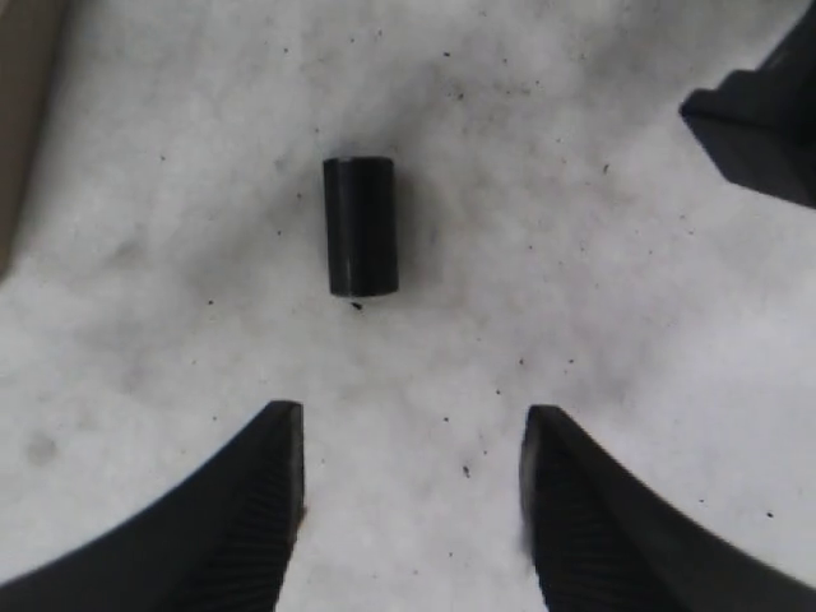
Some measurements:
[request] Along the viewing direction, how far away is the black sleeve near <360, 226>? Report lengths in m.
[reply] around 0.146 metres
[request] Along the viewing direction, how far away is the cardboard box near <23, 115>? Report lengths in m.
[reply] around 0.148 metres
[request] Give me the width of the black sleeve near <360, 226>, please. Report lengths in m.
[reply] around 0.016 metres
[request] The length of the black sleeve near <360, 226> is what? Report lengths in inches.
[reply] around 1.3 inches
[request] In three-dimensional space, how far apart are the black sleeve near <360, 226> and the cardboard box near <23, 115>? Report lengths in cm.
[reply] around 8.2 centimetres
